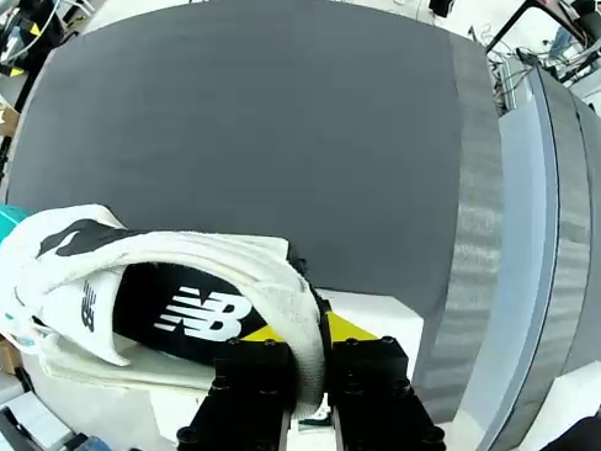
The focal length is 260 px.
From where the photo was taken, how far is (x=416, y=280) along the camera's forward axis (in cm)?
43.6

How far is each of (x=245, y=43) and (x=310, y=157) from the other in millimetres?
322

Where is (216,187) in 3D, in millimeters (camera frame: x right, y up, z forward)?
(-156, 68, 459)

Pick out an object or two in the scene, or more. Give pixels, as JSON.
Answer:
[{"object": "sneaker", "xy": [155, 270]}, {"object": "black insole", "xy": [185, 312]}]

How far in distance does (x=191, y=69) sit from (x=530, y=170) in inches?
35.15

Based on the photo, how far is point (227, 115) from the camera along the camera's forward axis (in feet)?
1.531

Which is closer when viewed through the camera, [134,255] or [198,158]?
[134,255]

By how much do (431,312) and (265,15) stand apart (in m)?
0.760

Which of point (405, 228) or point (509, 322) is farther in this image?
point (509, 322)

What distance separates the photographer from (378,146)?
1.485 ft

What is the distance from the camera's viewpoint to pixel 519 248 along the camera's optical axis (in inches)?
19.44

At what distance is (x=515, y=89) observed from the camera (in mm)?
1007

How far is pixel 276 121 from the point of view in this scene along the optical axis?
0.462 m

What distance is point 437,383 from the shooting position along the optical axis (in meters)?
0.422

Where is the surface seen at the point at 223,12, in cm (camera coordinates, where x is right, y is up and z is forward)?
(-20.9, 54.5, 48.5)

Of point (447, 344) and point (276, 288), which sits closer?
point (276, 288)

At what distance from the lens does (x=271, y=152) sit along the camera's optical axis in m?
0.459

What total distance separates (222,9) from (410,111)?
55.2 cm
